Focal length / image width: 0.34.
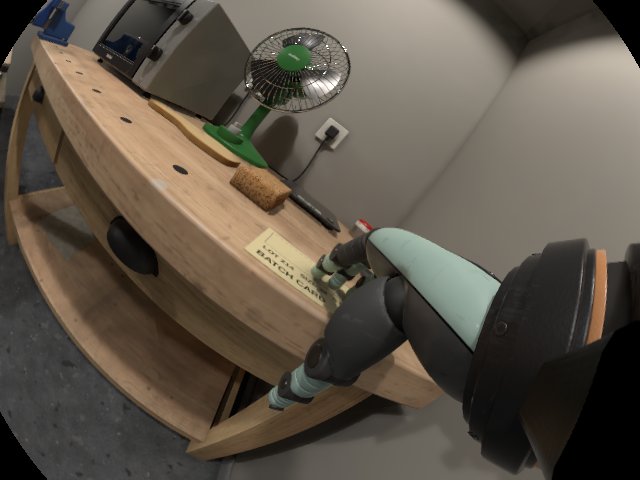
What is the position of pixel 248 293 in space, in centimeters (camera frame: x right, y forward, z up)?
(-5.2, 14.9, -3.9)

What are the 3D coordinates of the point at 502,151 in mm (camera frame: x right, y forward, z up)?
(506, 422, 245)

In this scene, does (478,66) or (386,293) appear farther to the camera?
(478,66)

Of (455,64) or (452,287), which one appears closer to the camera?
(452,287)

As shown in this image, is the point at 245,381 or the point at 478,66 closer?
the point at 478,66

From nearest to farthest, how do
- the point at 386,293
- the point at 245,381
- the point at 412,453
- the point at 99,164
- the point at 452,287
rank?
the point at 452,287, the point at 386,293, the point at 99,164, the point at 412,453, the point at 245,381

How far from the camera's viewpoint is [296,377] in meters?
0.10

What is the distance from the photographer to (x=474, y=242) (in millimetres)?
374

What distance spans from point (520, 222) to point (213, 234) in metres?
0.46

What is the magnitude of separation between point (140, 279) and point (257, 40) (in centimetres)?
89.8

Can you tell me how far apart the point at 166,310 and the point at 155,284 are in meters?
0.04

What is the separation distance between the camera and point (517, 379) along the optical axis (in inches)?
0.83

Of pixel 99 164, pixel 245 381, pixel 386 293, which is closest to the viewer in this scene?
pixel 386 293

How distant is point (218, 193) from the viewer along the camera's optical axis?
0.665 feet

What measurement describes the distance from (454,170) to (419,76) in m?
0.39

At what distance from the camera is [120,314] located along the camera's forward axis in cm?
48.2

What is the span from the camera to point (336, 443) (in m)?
0.29

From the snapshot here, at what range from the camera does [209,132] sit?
40.7 cm

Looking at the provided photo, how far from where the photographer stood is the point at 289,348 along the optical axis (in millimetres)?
162

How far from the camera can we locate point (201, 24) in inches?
9.52

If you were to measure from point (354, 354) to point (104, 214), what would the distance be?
33.2cm

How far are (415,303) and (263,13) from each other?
3.574 feet

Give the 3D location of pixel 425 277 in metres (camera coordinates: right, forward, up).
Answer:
(0.034, 0.063, -0.012)
